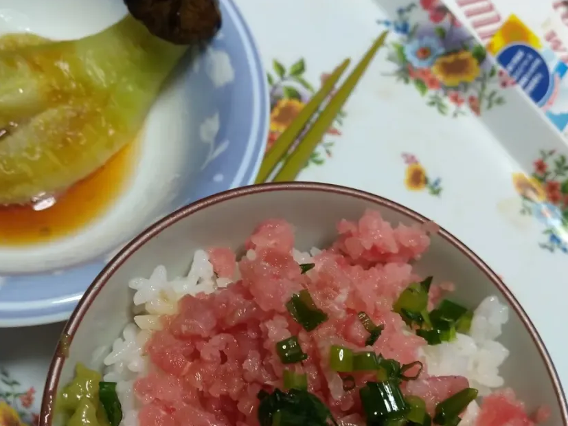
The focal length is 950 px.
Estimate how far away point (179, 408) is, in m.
0.211
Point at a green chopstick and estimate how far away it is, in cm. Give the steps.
Position in the image: (325, 118)
Edges: (281, 180), (387, 31)
Apparent size = √((387 − 281)² + (180 − 31)²) = 183 px
Physical size ≈ 5.2 cm
Distance from the camera = focal length × physical size ÷ apparent size = 950 × 5.2 ÷ 183 = 27.0 cm
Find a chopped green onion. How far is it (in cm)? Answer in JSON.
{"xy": [297, 418], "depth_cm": 19.7}
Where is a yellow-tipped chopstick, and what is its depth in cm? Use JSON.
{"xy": [289, 171], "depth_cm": 25.9}
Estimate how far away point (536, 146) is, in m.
0.286
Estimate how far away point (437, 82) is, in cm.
29.4
